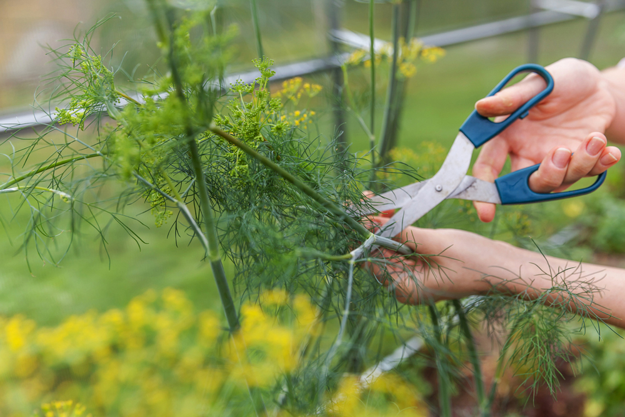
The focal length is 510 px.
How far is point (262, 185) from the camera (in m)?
0.35
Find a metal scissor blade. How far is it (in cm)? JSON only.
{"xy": [434, 187], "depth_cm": 41.5}
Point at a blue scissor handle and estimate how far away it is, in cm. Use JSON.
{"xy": [525, 195], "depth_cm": 41.8}
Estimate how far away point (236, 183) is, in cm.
35.7
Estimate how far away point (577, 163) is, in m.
0.40
